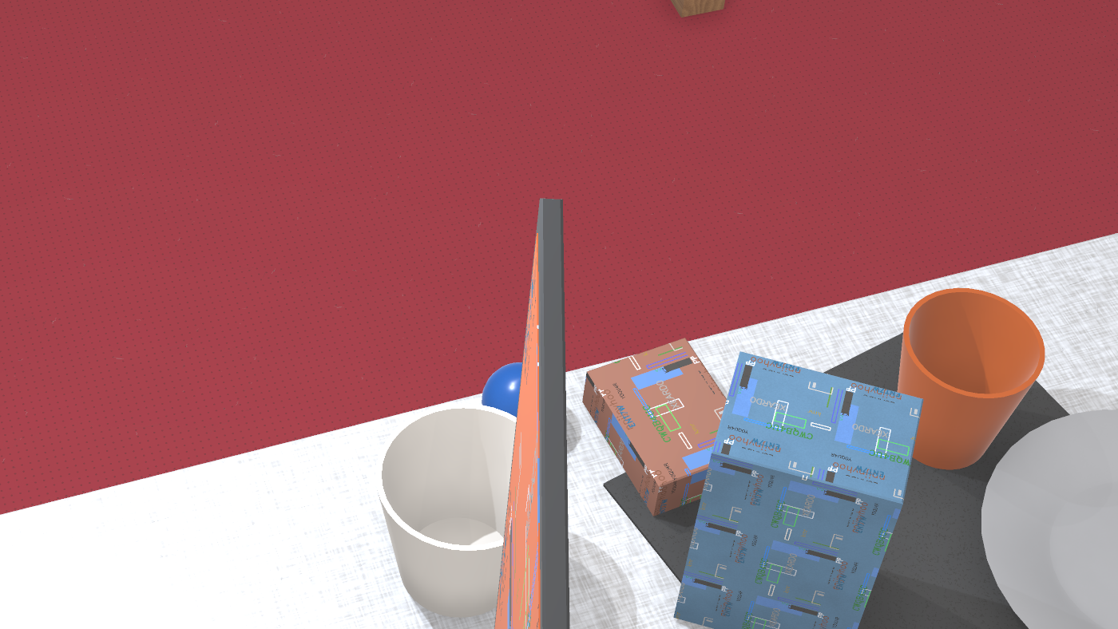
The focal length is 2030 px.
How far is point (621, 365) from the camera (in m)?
1.133
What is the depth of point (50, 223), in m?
2.249
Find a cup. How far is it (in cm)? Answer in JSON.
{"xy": [968, 360], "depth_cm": 115.1}
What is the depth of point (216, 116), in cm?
237.6
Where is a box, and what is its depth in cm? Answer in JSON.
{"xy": [797, 500], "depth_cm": 96.1}
